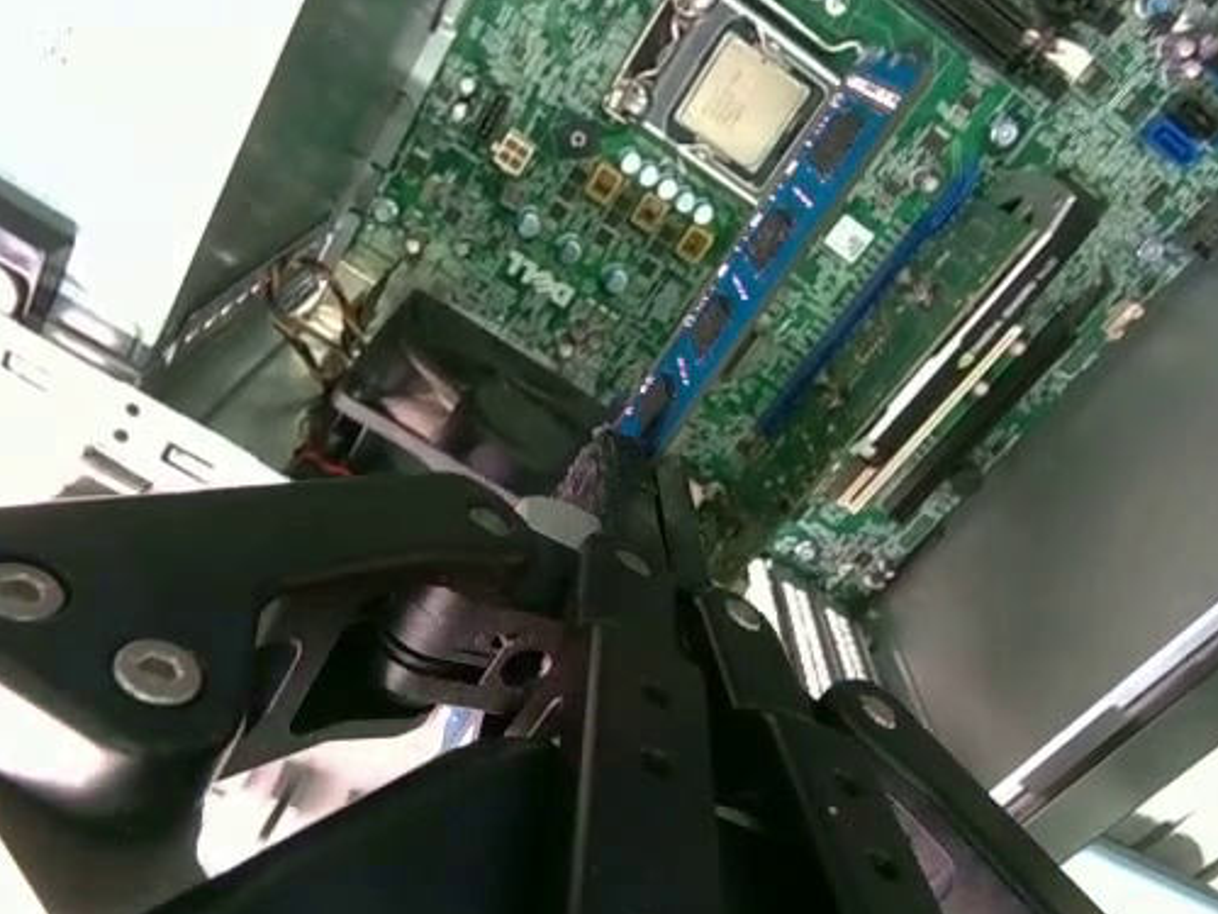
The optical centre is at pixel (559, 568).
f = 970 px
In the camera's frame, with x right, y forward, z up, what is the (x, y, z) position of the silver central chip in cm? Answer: (5.8, 30.3, 14.8)
